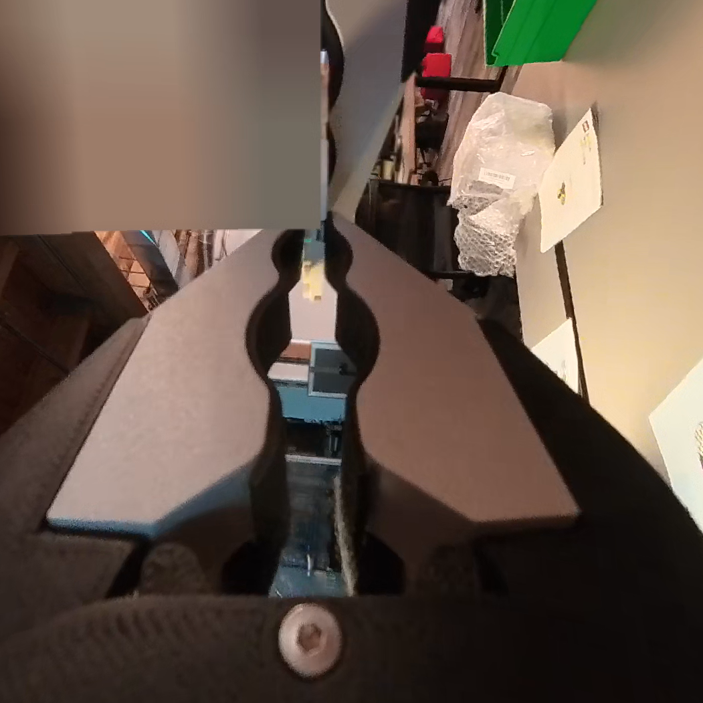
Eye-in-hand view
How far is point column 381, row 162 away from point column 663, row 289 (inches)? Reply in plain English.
The direct distance between point column 381, row 162 and point column 663, row 289 works out to 155.2 inches.
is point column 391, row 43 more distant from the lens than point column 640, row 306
no
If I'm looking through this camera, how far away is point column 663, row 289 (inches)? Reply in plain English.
Point column 663, row 289 is at a depth of 19.7 inches.
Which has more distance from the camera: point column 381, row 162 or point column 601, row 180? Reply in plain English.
For point column 601, row 180 versus point column 381, row 162, the deeper object is point column 381, row 162.
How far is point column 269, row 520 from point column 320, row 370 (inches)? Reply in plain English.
The Euclidean distance from point column 269, row 520 to point column 320, row 370 measures 94.2 inches.
